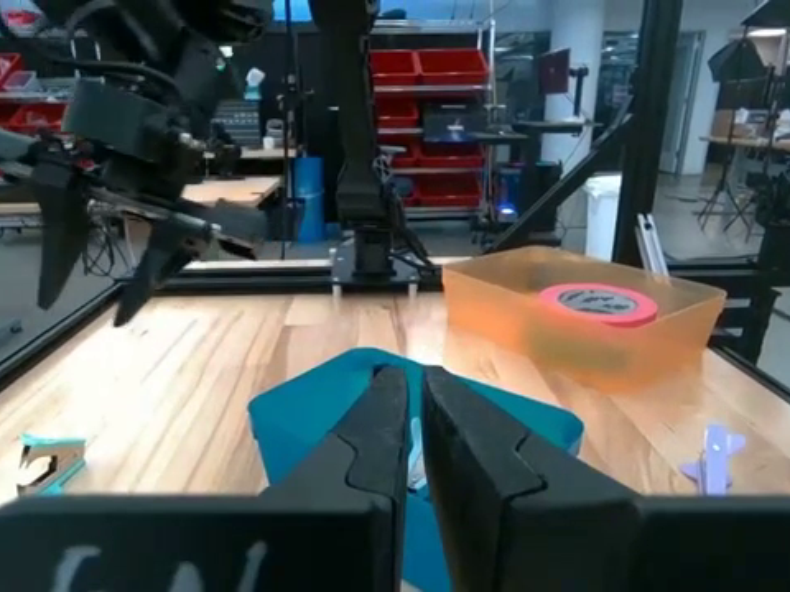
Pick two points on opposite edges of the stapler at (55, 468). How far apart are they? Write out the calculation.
Real size ≈ 4.2 cm
Opposite edges: (20, 465), (78, 470)
Apparent size = √((78 - 20)² + (470 - 465)²) = 58 px
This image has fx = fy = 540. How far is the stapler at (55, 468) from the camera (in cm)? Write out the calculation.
Depth = focal length · real size / apparent size = 540 · 4.2 / 58 = 39.1 cm
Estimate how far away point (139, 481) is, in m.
0.38
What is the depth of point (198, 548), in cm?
3.5
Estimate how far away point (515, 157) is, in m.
3.94
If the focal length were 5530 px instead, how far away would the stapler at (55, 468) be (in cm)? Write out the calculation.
Depth = focal length · real size / apparent size = 5530 · 4.2 / 58 = 400.4 cm
